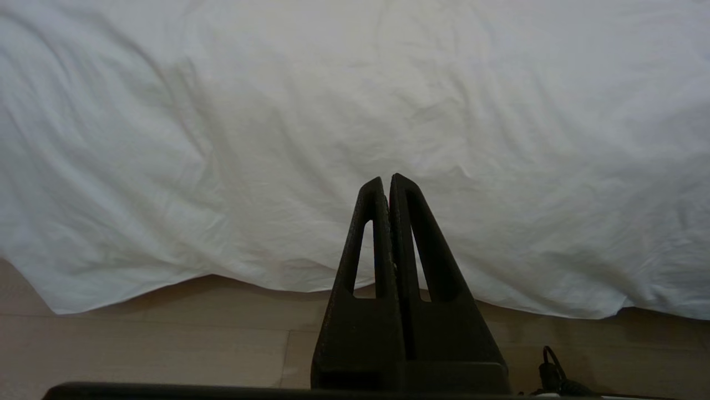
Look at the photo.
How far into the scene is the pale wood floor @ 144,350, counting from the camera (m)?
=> 0.747 meters
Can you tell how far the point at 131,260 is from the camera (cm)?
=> 55.9 centimeters
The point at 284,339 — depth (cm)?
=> 75.6 centimeters
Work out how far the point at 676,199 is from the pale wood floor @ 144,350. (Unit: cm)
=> 91.5 centimeters
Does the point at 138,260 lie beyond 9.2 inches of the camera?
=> yes
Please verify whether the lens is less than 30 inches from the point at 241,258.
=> yes
